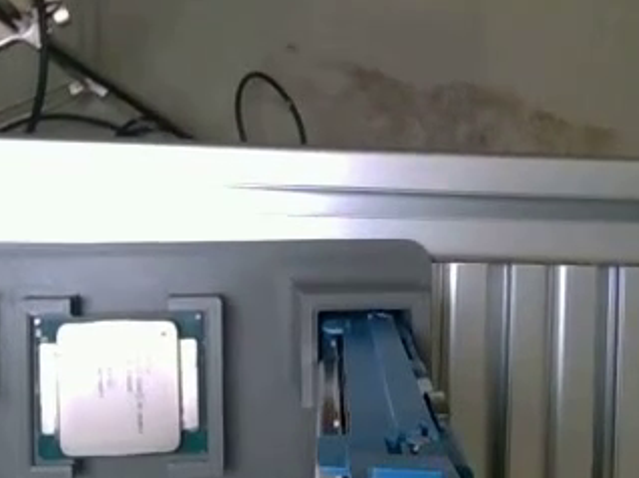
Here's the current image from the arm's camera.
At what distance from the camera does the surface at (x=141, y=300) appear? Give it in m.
0.261
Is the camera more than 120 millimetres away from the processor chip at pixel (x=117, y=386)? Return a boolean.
true
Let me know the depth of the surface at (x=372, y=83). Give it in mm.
1114
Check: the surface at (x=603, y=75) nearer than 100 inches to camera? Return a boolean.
true
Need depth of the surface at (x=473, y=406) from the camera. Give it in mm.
281
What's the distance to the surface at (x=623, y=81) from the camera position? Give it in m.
1.147
